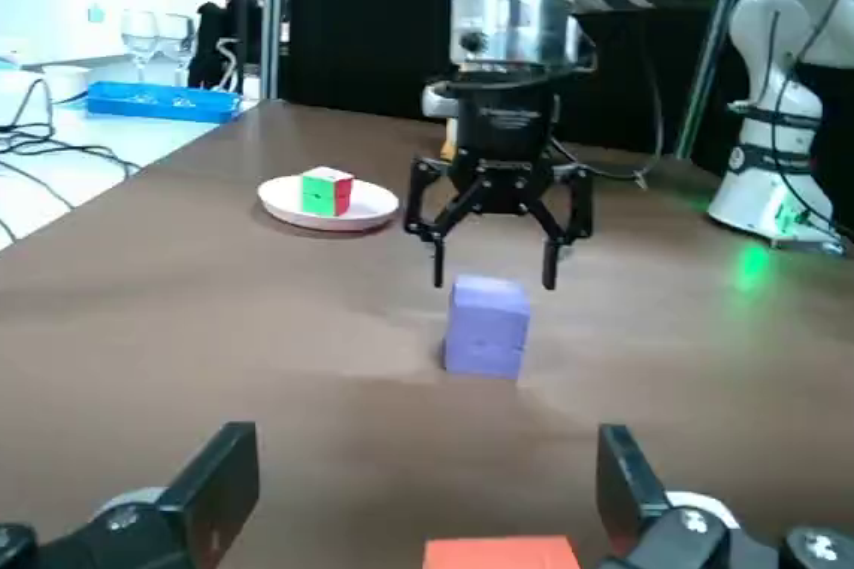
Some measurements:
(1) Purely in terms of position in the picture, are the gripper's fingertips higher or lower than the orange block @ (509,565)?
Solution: The gripper's fingertips are higher in the picture.
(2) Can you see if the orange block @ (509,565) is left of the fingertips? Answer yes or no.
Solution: No.
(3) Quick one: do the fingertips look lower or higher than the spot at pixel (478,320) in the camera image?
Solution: The fingertips are lower in the camera image.
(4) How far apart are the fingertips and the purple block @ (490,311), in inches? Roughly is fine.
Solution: That's about 11 inches.
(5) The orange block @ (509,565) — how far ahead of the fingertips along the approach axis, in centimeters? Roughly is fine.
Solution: Looks like 7 centimeters.
